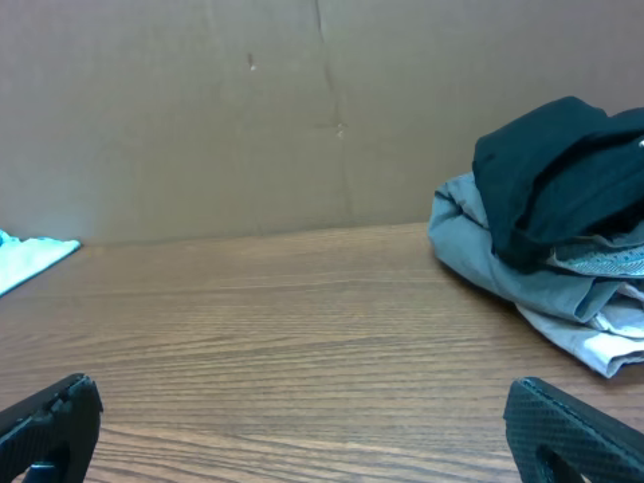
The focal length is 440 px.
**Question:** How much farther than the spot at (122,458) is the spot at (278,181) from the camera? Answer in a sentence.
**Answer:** From the viewpoint, the spot at (278,181) is farther than the spot at (122,458) by approximately 319 millimetres.

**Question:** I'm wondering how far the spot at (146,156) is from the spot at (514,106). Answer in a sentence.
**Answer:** The real-world distance between the spot at (514,106) and the spot at (146,156) is approximately 525 millimetres.

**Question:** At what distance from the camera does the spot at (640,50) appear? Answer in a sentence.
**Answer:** The camera sees the spot at (640,50) at a depth of 500 millimetres.

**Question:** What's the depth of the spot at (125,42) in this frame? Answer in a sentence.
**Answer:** Relative to the camera, the spot at (125,42) sits at a depth of 589 millimetres.

